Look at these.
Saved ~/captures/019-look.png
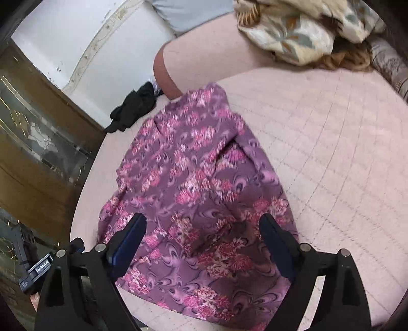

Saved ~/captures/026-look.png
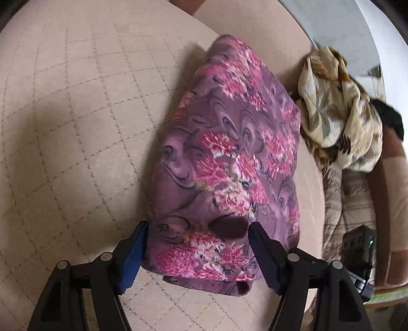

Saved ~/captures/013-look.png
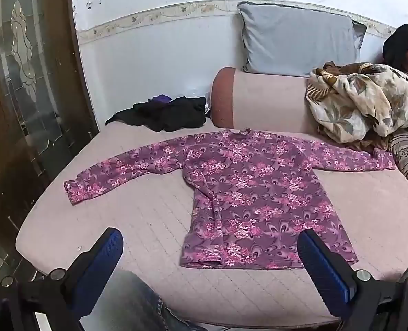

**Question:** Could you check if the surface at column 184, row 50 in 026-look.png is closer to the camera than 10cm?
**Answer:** No.

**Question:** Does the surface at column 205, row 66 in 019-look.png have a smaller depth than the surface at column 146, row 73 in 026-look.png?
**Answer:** No.

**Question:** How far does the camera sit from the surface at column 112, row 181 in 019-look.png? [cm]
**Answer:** 48cm.

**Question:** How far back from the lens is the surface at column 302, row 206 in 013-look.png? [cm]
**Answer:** 47cm.

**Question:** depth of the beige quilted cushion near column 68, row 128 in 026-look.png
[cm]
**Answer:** 9cm.

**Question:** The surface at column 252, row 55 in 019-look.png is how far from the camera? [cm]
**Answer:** 38cm.

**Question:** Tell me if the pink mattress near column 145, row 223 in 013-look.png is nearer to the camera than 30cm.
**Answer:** No.

